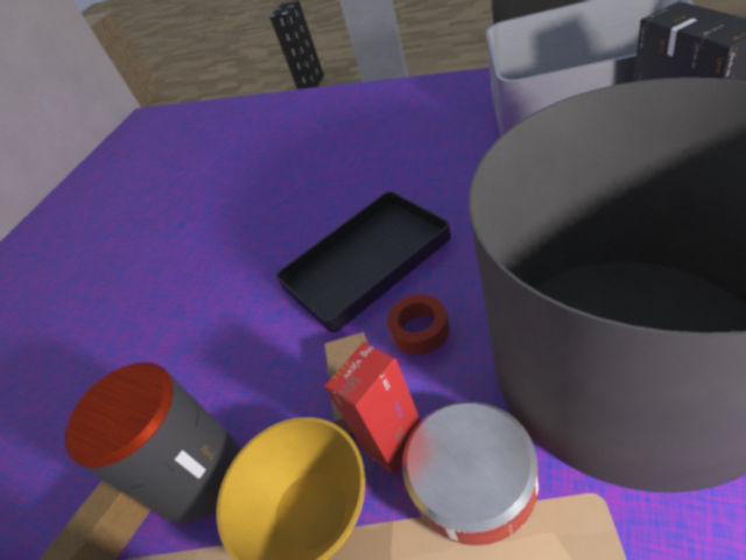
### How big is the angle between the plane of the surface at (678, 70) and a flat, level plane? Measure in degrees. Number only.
90

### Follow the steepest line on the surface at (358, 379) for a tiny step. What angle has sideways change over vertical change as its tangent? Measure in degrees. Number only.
90

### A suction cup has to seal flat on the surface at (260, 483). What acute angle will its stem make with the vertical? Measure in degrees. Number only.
58

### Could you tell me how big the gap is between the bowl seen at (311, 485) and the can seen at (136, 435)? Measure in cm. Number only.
2

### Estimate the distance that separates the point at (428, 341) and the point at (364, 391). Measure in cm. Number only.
13

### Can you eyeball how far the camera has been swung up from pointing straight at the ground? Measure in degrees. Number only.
45

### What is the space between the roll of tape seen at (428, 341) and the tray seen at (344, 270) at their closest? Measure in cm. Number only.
3

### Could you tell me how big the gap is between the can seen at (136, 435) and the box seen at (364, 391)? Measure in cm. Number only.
10

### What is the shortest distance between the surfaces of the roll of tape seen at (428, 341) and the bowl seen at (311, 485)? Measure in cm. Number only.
10

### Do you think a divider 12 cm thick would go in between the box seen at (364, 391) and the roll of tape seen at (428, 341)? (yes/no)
No

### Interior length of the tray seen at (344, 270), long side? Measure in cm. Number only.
16

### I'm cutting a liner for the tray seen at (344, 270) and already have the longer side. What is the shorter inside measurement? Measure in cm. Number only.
9

